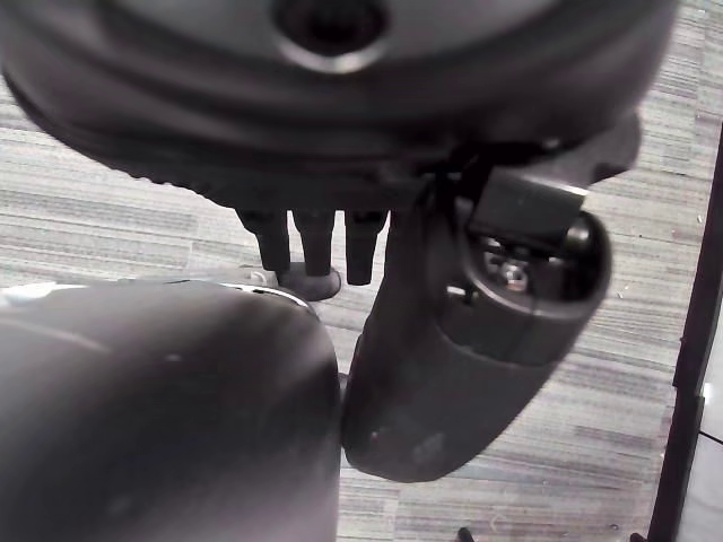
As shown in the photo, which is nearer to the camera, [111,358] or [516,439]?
[111,358]

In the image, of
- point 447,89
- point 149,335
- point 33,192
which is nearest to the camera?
point 447,89

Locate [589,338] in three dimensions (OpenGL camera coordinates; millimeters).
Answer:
(463, -109, -689)

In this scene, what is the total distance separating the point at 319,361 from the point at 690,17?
101.6 cm

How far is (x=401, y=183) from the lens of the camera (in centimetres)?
6.4

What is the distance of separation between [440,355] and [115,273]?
0.713 metres

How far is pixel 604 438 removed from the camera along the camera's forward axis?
725 mm

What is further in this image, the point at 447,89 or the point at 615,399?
the point at 615,399

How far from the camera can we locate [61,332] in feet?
0.212

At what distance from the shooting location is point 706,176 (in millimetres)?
672

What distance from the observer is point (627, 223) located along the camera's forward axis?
672 millimetres

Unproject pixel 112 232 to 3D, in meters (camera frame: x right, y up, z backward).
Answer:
(-0.443, 0.094, -0.602)

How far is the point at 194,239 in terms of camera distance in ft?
2.007

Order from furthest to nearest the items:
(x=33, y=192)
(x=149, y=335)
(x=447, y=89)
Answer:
(x=33, y=192), (x=149, y=335), (x=447, y=89)

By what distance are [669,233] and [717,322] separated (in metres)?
0.192

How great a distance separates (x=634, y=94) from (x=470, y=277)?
34 mm

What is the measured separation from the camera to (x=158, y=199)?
0.600 metres

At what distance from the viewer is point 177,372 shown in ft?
0.226

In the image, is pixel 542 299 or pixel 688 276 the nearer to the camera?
pixel 542 299

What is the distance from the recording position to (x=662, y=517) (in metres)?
0.687

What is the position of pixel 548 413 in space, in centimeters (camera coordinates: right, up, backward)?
(38.7, -26.7, -70.2)

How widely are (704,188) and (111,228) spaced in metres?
1.147

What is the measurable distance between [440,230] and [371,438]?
0.060 meters
